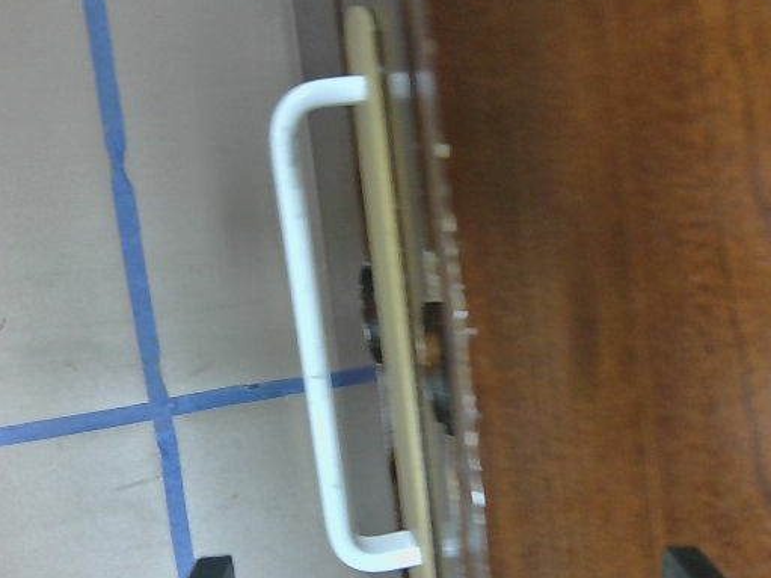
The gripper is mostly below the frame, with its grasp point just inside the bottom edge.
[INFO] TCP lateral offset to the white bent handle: Left 12 mm
